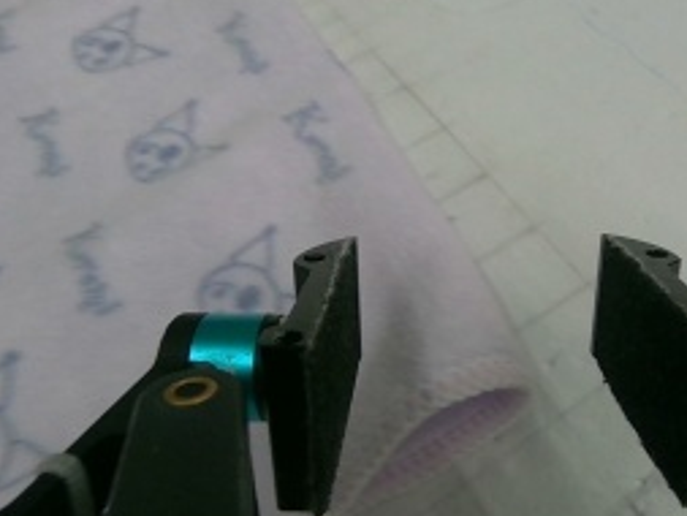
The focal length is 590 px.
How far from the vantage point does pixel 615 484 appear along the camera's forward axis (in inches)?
4.18

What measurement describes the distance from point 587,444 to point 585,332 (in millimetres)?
24

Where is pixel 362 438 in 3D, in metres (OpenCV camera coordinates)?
(0.003, 0.029, 0.096)

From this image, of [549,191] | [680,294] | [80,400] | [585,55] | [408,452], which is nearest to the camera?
[680,294]

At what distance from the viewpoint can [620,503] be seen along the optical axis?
10.4 cm

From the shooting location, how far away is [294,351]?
7.3 centimetres

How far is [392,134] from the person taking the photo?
0.157 m

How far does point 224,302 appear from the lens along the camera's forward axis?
0.419ft

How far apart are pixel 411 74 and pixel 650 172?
71mm

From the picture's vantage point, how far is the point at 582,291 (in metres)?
0.127

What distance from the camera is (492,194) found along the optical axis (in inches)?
5.69

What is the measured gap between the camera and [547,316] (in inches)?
4.95

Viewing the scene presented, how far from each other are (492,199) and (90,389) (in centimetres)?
9.8

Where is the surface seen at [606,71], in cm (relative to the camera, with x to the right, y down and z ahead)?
(7.4, -5.3, 15.9)

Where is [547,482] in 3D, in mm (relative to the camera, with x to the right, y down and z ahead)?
(39, 43, 109)

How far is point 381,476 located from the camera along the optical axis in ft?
0.329

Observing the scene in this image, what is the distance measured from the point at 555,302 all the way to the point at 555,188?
0.032 metres

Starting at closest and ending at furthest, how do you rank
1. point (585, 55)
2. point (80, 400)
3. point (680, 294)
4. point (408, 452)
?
point (680, 294)
point (408, 452)
point (80, 400)
point (585, 55)

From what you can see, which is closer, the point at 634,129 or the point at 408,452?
the point at 408,452

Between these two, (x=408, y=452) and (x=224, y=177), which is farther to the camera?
(x=224, y=177)

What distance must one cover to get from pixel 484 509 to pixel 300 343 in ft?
0.196

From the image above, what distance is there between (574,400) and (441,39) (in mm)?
112

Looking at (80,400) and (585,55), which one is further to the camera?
(585,55)
